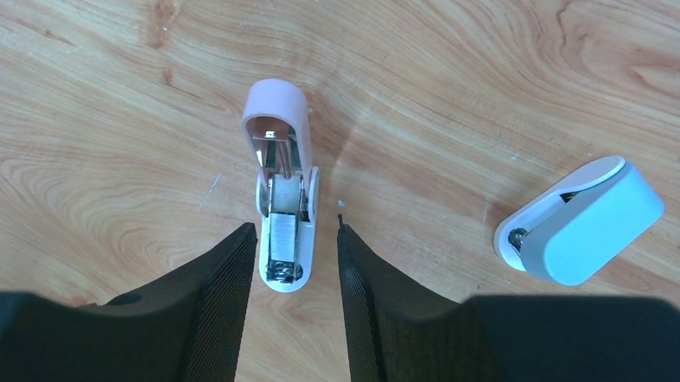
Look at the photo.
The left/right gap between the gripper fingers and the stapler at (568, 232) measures 10.8 centimetres to the right.
